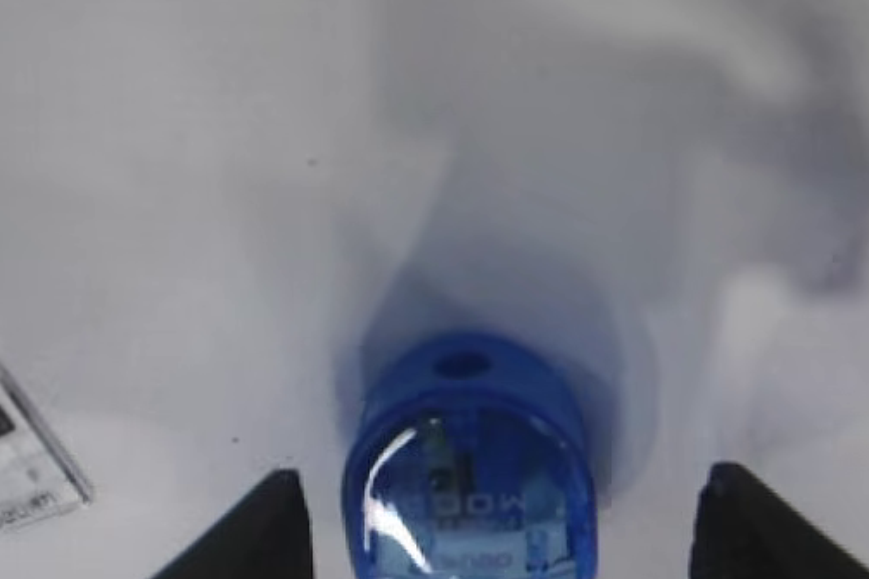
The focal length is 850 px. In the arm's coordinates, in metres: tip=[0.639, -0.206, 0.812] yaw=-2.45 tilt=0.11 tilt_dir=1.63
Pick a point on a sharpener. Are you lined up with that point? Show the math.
Sharpener: pixel (470, 495)
Going straight down, the gripper lands at: (495, 491)
Offset right in the picture ~ -0.004 m
Offset up in the picture ~ 0.002 m
Picture right, in the arm's axes = (cos(yaw), sin(yaw)) = (cos(-2.45), sin(-2.45)) = (-0.770, -0.638)
Picture up, in the arm's axes = (-sin(yaw), cos(yaw)) = (0.638, -0.770)
Move = offset right * picture right + offset up * picture up = -0.004 * (-0.770, -0.638) + 0.002 * (0.638, -0.770) = (0.004, 0.001) m
Target = tip + move = (0.639, -0.206) + (0.004, 0.001) = (0.643, -0.205) m
Length of the move = sqrt(0.004**2 + 0.001**2) = 0.004 m
Lined up (within 0.02 m)? 0.004 < 0.02, so yes
